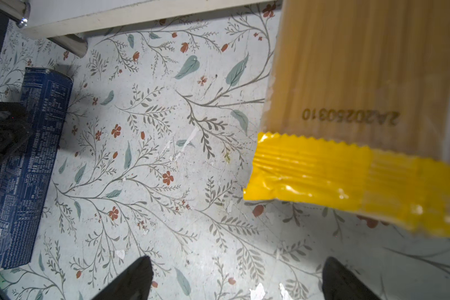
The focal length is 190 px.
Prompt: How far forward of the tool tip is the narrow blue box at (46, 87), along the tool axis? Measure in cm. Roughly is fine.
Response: 21 cm forward.

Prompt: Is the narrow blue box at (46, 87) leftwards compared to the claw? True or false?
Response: True

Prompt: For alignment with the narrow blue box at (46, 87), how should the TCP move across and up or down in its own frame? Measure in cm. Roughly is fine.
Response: 27 cm left, 6 cm up.

